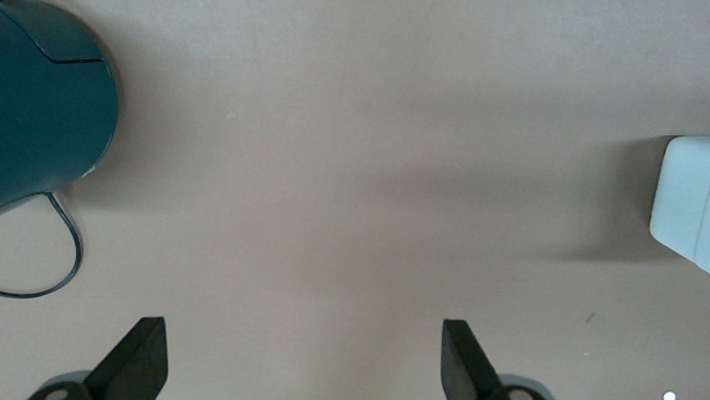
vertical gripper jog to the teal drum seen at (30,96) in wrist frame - 10.9 centimeters up.
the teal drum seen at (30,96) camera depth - 41.6 centimeters.
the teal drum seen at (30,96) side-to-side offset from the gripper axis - 26.1 centimeters to the left.
